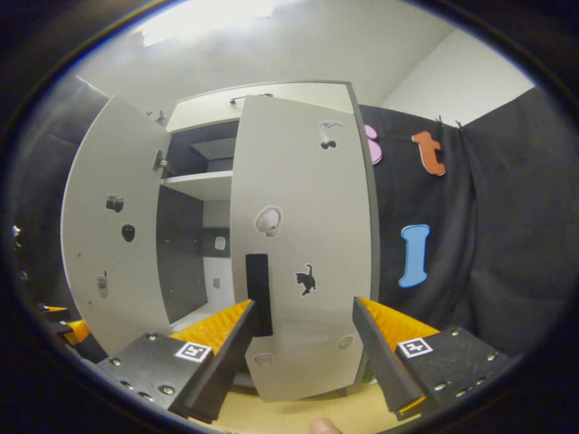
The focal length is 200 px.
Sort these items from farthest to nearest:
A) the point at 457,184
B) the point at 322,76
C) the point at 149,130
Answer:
the point at 322,76, the point at 457,184, the point at 149,130

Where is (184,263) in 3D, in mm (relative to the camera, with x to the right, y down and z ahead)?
(-313, 155, 496)

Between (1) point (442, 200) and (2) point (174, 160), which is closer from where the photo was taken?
(2) point (174, 160)

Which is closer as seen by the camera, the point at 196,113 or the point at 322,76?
the point at 196,113

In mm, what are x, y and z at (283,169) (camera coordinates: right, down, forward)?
(-10, -95, 325)

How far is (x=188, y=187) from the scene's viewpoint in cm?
46.1

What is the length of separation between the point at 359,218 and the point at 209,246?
51.7cm

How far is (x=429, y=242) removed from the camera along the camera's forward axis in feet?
2.297

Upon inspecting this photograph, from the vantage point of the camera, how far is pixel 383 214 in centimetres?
72.0

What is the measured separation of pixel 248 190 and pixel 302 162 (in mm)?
113

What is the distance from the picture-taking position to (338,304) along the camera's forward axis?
1.063 ft

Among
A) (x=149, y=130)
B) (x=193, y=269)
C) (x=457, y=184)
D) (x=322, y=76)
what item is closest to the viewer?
(x=149, y=130)

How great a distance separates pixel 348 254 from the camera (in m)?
0.340

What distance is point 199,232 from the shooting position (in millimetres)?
605

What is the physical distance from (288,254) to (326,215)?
10.3 cm

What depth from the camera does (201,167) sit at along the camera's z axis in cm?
58.8

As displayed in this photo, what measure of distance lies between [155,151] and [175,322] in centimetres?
49.9

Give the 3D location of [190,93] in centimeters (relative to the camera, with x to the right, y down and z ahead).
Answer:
(-93.9, -130.1, 125.2)

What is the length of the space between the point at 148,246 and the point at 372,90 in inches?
85.75

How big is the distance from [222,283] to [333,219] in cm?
50.9

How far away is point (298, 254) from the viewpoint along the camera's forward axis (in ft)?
1.044

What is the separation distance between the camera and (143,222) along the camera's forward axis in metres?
0.318

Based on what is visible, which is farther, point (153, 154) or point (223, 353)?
point (153, 154)
